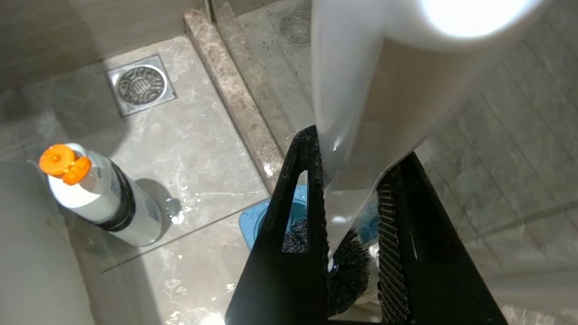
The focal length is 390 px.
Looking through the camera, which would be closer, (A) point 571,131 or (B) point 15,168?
(B) point 15,168

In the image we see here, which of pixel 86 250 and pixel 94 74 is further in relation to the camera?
pixel 94 74

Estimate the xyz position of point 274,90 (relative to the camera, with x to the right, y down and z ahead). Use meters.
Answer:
(-0.024, -0.126, 0.673)

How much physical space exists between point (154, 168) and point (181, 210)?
8.7cm

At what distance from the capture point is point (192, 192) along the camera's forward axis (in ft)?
2.11

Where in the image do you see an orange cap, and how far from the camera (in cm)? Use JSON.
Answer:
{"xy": [57, 161], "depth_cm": 37.8}

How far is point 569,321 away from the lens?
0.57 metres

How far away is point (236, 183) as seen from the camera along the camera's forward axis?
653 millimetres

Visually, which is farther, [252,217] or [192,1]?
[192,1]

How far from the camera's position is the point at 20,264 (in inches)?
18.00

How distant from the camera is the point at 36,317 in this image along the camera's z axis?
17.47 inches

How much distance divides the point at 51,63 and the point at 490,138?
31.41 inches

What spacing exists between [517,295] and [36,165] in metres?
0.80

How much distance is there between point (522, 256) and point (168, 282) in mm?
580

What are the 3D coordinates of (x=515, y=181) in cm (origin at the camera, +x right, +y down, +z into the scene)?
(41.2, 3.5, 67.4)

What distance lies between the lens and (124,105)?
69.4cm

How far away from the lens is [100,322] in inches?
22.37

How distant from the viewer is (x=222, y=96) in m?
0.68
